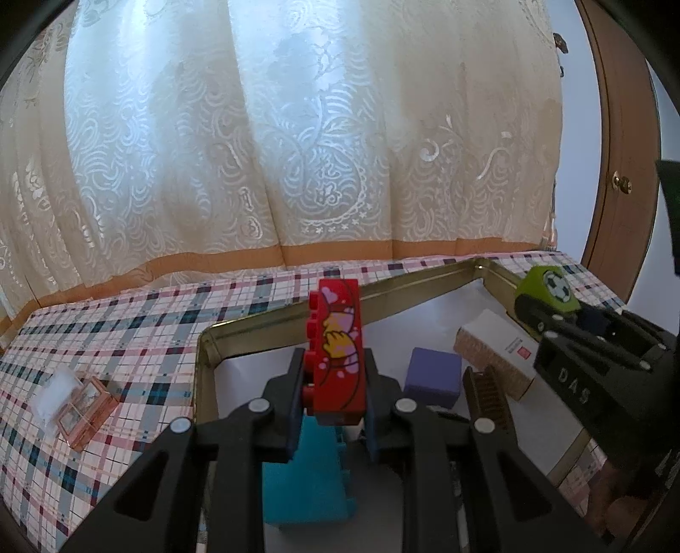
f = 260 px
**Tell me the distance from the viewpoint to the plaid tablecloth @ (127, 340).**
About 233 mm

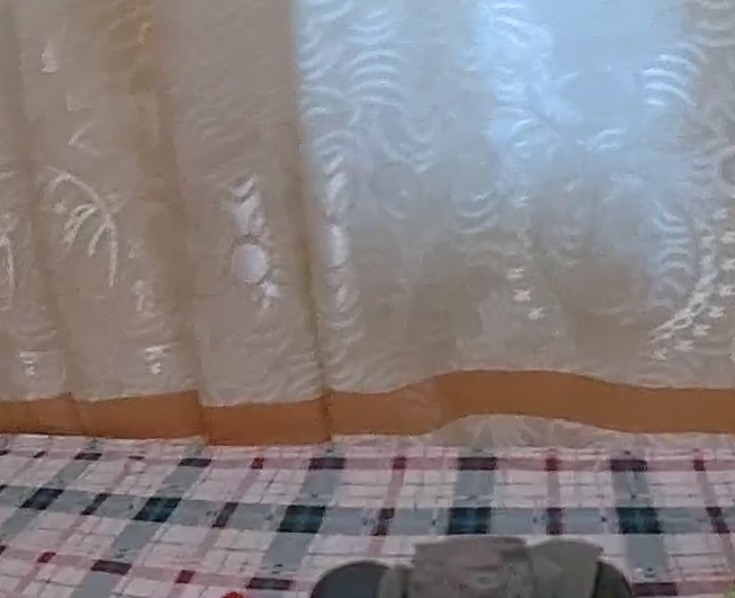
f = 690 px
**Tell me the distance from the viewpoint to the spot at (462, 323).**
About 404 mm

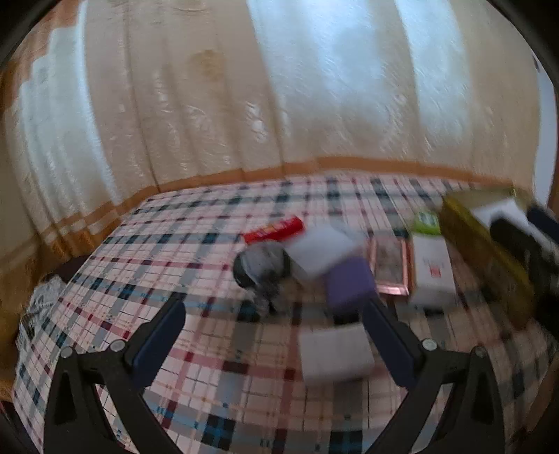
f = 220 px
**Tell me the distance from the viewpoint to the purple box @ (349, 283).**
About 157 mm

